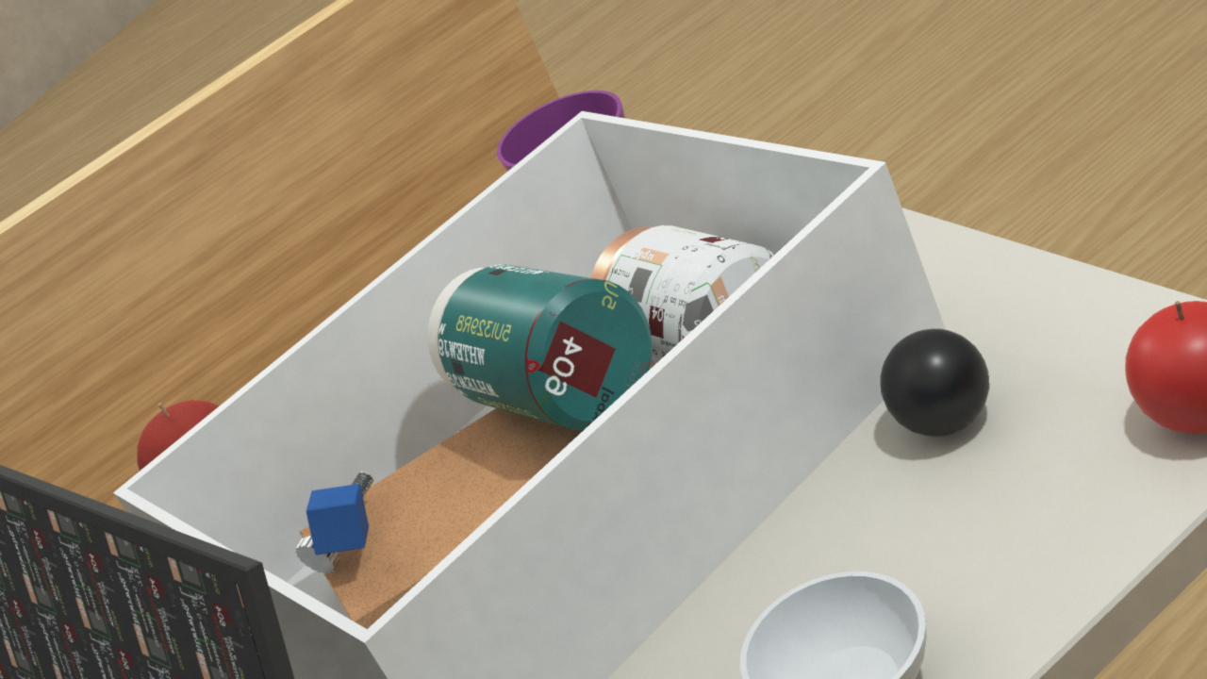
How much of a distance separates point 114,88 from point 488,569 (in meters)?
3.533

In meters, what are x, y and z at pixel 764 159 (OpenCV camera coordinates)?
(0.092, -0.103, 1.060)

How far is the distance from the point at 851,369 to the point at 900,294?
0.052m

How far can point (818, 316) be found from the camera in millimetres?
981

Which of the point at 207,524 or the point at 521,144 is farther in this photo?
the point at 521,144

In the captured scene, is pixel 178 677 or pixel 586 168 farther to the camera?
pixel 586 168

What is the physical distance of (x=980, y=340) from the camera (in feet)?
3.402

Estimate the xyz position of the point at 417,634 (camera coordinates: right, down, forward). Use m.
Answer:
(-0.086, 0.135, 0.852)

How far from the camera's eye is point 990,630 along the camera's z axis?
860 mm

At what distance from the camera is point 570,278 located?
0.994 m

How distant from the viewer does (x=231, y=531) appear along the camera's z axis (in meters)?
1.074

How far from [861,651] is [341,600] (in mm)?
287

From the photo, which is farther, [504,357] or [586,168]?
[586,168]

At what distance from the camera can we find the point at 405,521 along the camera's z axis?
1.028 m

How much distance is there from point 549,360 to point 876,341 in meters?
0.183

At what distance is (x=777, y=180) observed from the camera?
1064 millimetres

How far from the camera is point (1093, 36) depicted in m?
2.681

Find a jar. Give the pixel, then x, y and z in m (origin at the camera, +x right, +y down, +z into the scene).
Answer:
(539, 342), at (-0.033, 0.002, 0.968)
